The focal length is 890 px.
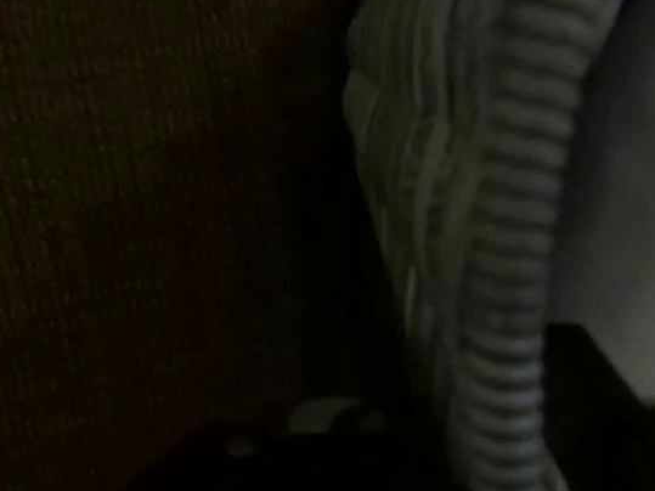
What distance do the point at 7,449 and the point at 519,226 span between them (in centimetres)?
24.5

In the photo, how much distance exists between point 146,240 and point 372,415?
0.201 meters

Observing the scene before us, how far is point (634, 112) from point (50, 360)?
21.0 cm

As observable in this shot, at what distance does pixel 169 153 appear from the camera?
0.312 meters

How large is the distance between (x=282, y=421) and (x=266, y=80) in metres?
0.130

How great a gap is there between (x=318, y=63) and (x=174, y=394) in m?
0.132

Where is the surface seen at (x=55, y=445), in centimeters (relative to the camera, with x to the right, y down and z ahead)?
(-9.9, 7.2, 31.7)

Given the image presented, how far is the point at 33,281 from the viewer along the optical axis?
0.996 ft

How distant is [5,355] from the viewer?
30.6 cm

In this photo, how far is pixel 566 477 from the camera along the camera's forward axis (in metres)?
0.155

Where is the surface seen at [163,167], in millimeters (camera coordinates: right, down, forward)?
(-57, -27, 312)

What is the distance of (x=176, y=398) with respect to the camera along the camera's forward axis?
12.89 inches

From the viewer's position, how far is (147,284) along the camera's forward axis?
1.039 ft

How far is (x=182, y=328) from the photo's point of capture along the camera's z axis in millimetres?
324

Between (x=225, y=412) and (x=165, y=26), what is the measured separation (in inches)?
5.60

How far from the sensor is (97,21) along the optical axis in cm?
29.6

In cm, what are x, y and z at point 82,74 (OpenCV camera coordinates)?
(-8.1, -5.6, 29.7)

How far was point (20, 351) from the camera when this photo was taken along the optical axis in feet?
1.005

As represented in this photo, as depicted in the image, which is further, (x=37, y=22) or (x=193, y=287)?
(x=193, y=287)

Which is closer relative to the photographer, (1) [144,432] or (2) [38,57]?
(2) [38,57]

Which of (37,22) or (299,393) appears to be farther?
(299,393)
